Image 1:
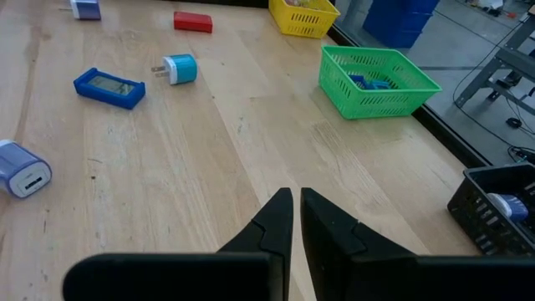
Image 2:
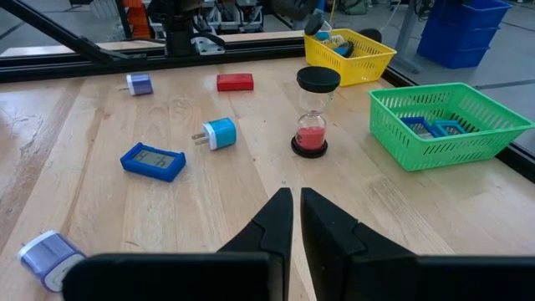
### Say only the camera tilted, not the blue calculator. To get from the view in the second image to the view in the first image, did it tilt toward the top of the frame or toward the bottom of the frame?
toward the bottom of the frame

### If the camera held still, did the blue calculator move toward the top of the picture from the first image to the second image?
no

